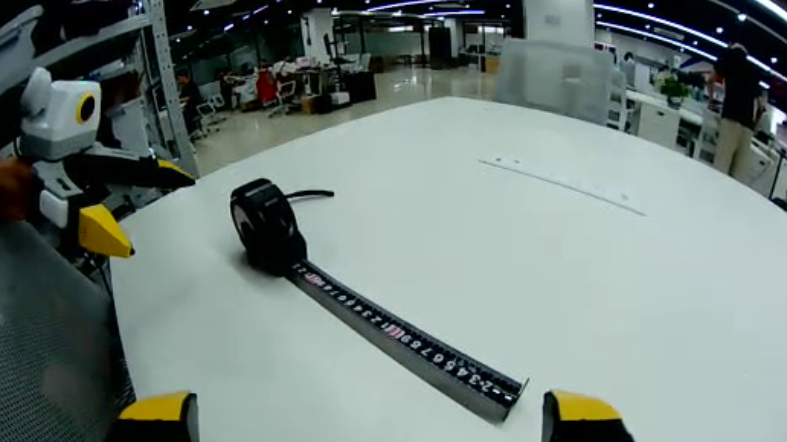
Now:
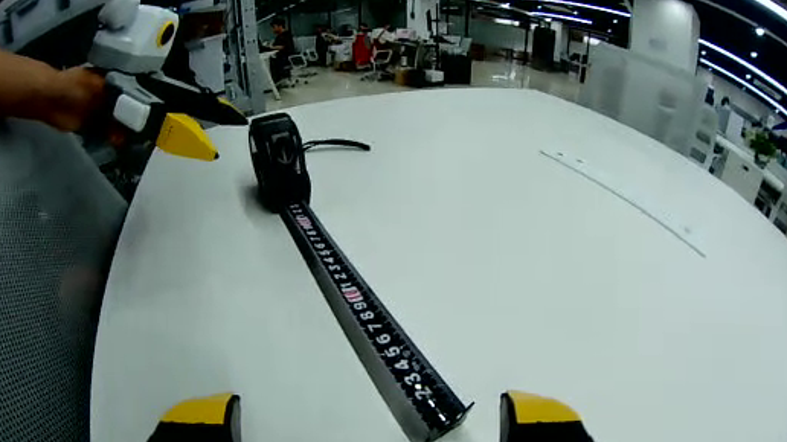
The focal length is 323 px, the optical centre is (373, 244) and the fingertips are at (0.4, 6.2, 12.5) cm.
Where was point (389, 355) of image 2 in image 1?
[449, 369]
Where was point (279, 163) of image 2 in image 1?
[275, 229]
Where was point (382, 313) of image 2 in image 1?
[426, 339]
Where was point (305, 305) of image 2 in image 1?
[346, 350]
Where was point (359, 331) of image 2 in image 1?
[415, 359]
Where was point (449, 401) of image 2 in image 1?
[508, 384]
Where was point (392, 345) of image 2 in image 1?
[447, 360]
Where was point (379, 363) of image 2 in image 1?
[444, 378]
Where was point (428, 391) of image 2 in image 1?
[489, 383]
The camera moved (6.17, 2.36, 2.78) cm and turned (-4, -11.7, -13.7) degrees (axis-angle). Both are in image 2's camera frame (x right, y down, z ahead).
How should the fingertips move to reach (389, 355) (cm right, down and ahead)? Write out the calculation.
In image 1: (449, 369)
Lens distortion: small
With the camera's turn undone = (449, 369) rotated by (4, 11.7, 13.7) degrees = (488, 373)
Disparity in x = 488 − 389 = 99 px
Pixels from centre = 488 − 373 = 115 px
Depth = (focal length × move right − pixels from centre × move ahead) / disparity = (323 × 6.17 − 115 × 2.78) / 99 = (1992.91 − 319.7) / 99 = 1673.21 / 99 = 16.9 cm
Right of the camera ≈ 0.9 cm
Down from the camera ≈ 6.1 cm
From the fingertips = (right, down, depth) − fingertips = (0.9, 6.1, 16.9) − (0.4, 6.2, 12.5) = (0.5, -0.1, 4.4) cm
Between the fingers? no
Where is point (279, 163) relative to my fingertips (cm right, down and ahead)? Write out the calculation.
In image 1: (275, 229)
Lens distortion: small
With the camera's turn undone = (275, 229) rotated by (4, 11.7, 13.7) degrees = (351, 193)
Disparity in x = 351 − 279 = 72 px
Pixels from centre = 351 − 373 = -22 px
Depth = (focal length × move right − pixels from centre × move ahead) / disparity = (323 × 6.17 − (-22) × 2.78) / 72 = (1992.91 − (-61.16)) / 72 = 2054.07 / 72 = 28.5 cm
Right of the camera ≈ -8.7 cm
Down from the camera ≈ -7.6 cm
From the fingertips = (right, down, depth) − fingertips = (-8.7, -7.6, 28.5) − (0.4, 6.2, 12.5) = (-9.1, -13.8, 16.0) cm
Between the fingers? no
